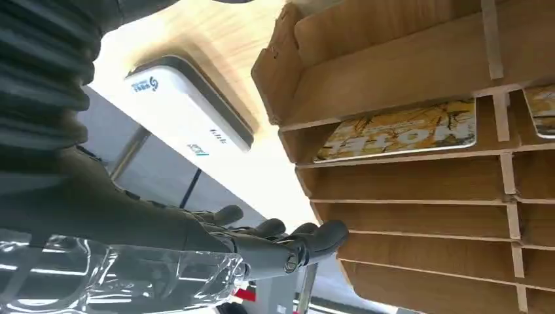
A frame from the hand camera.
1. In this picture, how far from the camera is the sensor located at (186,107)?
That's 26.2 cm.
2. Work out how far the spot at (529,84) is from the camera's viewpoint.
It's roughly 9.6 cm from the lens.
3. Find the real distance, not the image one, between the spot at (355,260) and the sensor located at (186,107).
They're about 19.4 cm apart.
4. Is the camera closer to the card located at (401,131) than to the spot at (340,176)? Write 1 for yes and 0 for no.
1
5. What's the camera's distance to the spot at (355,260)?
Close to 18.8 cm.
